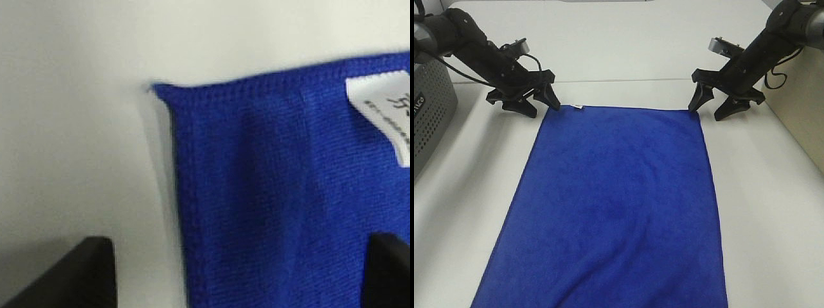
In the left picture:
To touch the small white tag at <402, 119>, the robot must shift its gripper 5 cm to the right, 3 cm up and 4 cm forward.
